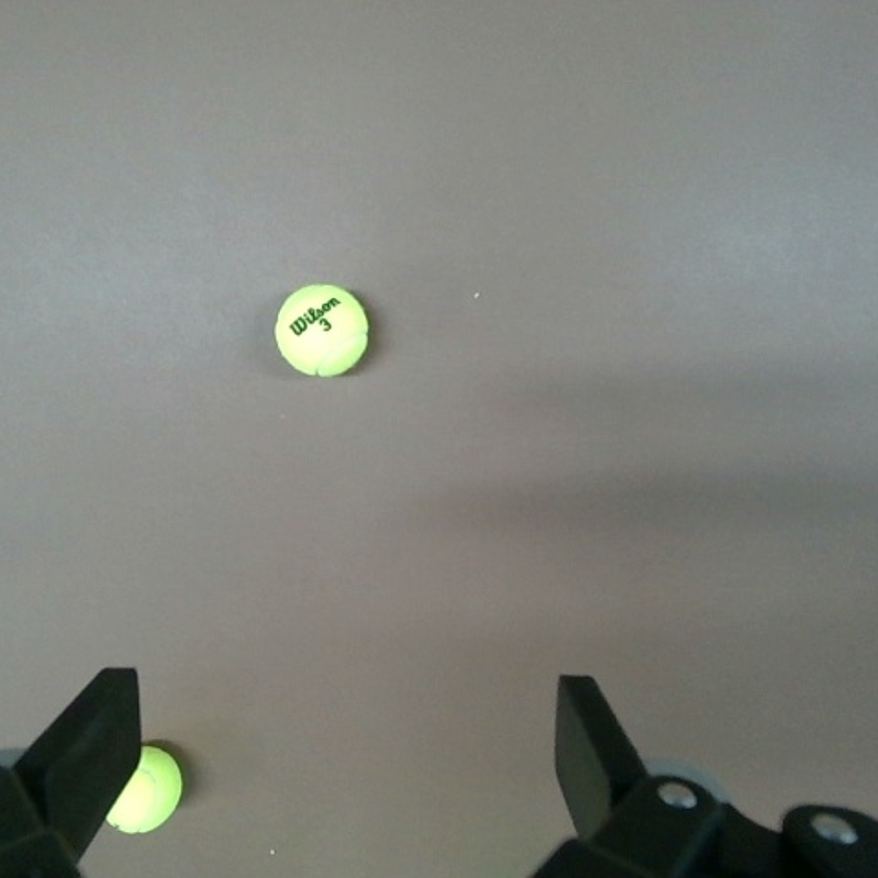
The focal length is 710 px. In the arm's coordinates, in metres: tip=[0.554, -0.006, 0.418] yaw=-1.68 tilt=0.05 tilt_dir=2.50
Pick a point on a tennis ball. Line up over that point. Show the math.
Tennis ball: at (321, 330)
Going straight down, the gripper lands at: (393, 457)
Offset right in the image ≈ -0.048 m
Offset up in the image ≈ 0.101 m
Image right, in the arm's axes = (cos(yaw), sin(yaw)) = (cos(-1.68), sin(-1.68)) = (-0.109, -0.994)
Image up, in the arm's axes = (-sin(yaw), cos(yaw)) = (0.994, -0.109)
Move = offset right · image right + offset up · image up = -0.048 · (-0.109, -0.994) + 0.101 · (0.994, -0.109) = (0.106, 0.037) m
Target = tip + move = (0.554, -0.006) + (0.106, 0.037) = (0.660, 0.031) m
Distance to move = √(0.106² + 0.037²) = 0.112 m
Lined up already (within 0.02 m)? 0.112 ≥ 0.02, so no
